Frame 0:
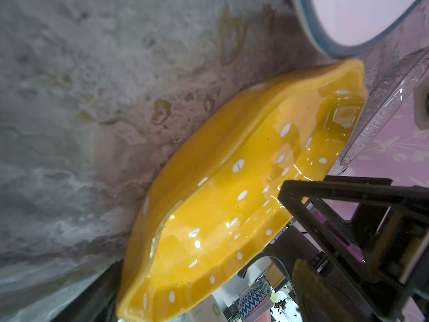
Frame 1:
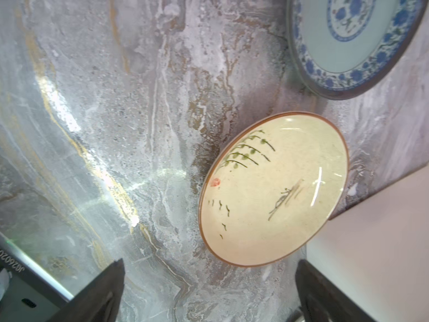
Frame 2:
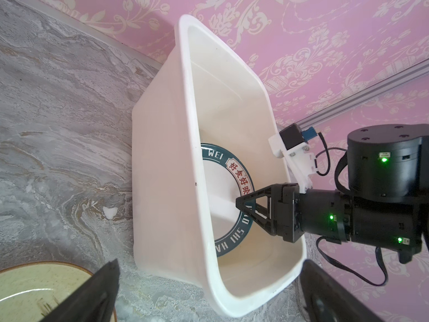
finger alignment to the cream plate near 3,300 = Left: 21.6 cm, down: 12.1 cm.
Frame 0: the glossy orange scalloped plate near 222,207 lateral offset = Right: 1.0 cm.
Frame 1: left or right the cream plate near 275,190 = Right.
